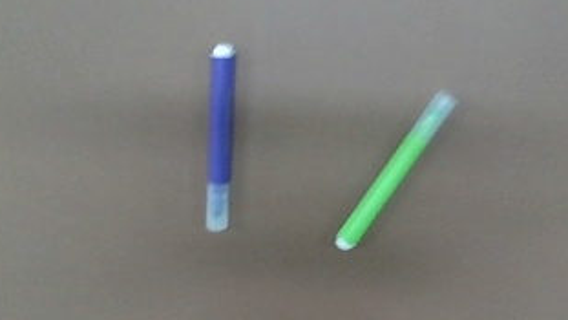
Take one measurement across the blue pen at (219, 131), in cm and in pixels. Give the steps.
Actual span ≈ 13.6 cm
Endpoints: (216, 231), (223, 45)
Span in the image = √((223 - 216)² + (231 - 45)²) = 186 px
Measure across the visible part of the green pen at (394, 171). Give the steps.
Actual span ≈ 13.2 cm
Endpoints: (339, 249), (448, 95)
Span in the image = √((448 - 339)² + (249 - 95)²) = 189 px
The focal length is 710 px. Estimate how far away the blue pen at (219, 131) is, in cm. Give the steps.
Distance = focal length · actual span / span in the image = 710 · 13.6 / 186 = 51.9 cm
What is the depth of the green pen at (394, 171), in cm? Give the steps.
Distance = focal length · actual span / span in the image = 710 · 13.2 / 189 = 49.6 cm
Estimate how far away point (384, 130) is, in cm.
49.7
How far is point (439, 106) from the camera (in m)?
0.49
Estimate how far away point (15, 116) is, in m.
0.51
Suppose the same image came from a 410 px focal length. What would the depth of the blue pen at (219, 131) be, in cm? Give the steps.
Distance = focal length · actual span / span in the image = 410 · 13.6 / 186 = 30.0 cm
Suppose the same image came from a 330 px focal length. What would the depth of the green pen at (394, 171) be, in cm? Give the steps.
Distance = focal length · actual span / span in the image = 330 · 13.2 / 189 = 23.0 cm
